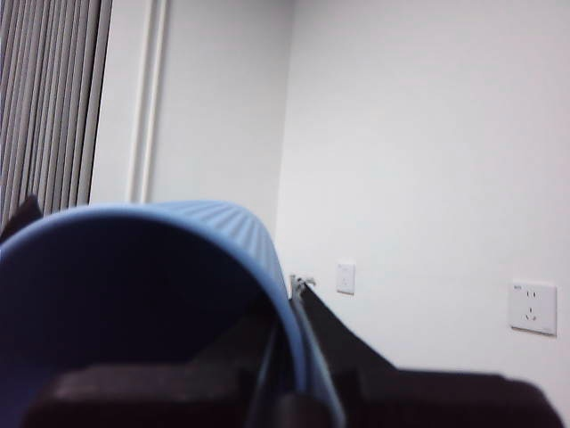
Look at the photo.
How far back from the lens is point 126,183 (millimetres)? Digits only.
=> 1218
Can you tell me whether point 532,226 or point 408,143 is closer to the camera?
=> point 532,226
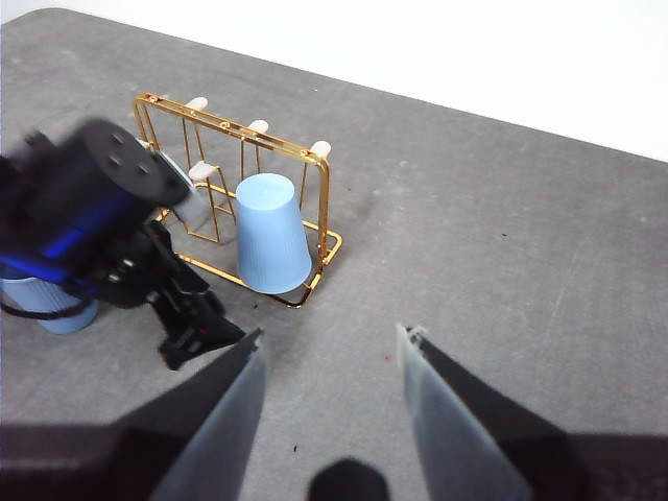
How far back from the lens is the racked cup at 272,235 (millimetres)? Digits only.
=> 445
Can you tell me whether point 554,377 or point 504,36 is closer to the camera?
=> point 554,377
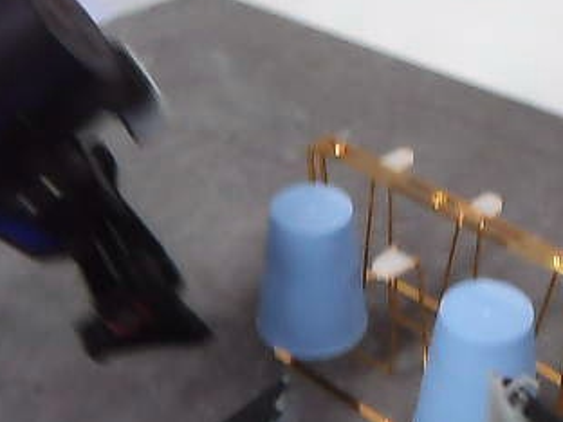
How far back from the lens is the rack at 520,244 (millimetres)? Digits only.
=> 476
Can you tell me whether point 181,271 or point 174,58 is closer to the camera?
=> point 181,271
